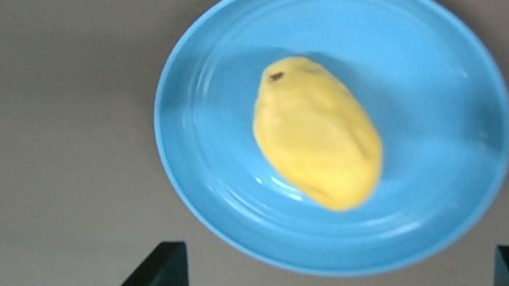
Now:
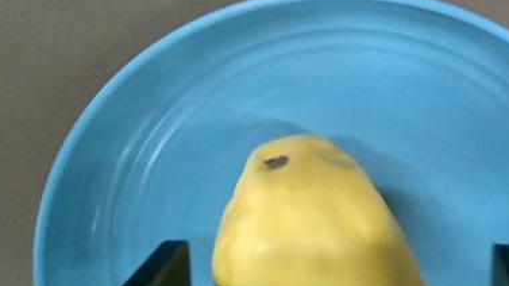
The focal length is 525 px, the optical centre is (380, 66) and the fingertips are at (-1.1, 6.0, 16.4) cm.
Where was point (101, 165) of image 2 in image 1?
[179, 90]
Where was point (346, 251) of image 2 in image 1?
[321, 115]
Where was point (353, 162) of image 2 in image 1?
[320, 68]
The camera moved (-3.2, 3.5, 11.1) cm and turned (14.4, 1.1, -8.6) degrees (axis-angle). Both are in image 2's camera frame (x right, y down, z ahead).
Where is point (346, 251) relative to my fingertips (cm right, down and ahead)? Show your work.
Same point in image 1: (321, 115)
Lens distortion: small
Corrected for the turn = (321, 115) rotated by (-14.4, -1.1, 8.6) degrees = (290, 243)
Shift in x = 290 - 346 = -56 px
Pixels from centre = 290 - 380 = -90 px
Depth = (focal length * move right - pixels from centre * move ahead) / shift = (525 * (-3.2) - (-90) * 11.1) / (-56) = (-1680 - (-999)) / (-56) = -681 / (-56) = 12.2 cm
Right of the camera = (x - centre x) * depth / focal length = (346 - 380) * 12.2 / 525 = -0.8 cm
Down from the camera = (y - centre y) * depth / focal length = (251 - 66) * 12.2 / 525 = 4.3 cm
Offset = (right, down, depth) - fingertips = (-0.8, 4.3, 12.2) - (-1.1, 6.0, 16.4) = (0.3, -1.7, -4.2) cm
Between the fingers? no
